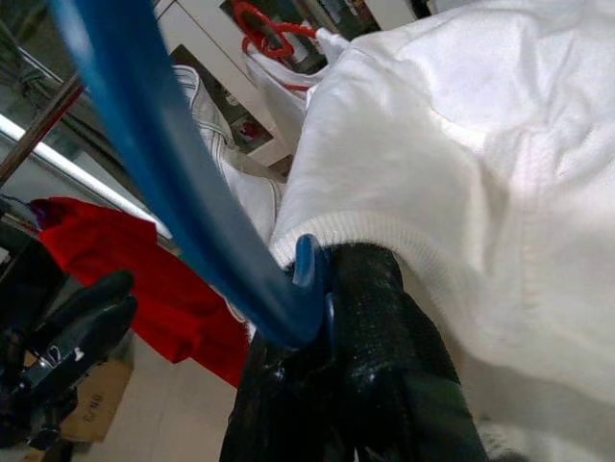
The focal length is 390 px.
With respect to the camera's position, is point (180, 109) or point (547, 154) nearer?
point (180, 109)

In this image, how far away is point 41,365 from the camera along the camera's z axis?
0.810 ft

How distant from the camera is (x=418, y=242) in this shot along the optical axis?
8.8 centimetres

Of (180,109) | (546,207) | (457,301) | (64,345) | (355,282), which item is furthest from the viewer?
(64,345)

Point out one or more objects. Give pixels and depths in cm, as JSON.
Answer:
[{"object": "blue hook", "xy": [163, 173], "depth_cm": 4.5}]

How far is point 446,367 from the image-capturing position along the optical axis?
0.198 ft

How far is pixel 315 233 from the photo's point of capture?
3.17 inches

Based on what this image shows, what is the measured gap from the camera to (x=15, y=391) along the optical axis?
241mm

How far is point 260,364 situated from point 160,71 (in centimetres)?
4.4

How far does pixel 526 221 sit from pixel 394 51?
0.117 m

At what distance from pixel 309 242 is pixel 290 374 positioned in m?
0.025

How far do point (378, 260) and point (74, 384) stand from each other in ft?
0.870

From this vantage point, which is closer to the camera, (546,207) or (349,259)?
(349,259)

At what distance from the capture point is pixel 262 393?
58mm

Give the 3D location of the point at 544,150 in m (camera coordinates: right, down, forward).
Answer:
(0.102, -0.032, 0.167)

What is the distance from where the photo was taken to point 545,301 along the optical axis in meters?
0.126

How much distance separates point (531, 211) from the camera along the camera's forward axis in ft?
0.508

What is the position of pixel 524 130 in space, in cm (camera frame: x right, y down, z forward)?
(9.9, -4.4, 17.7)
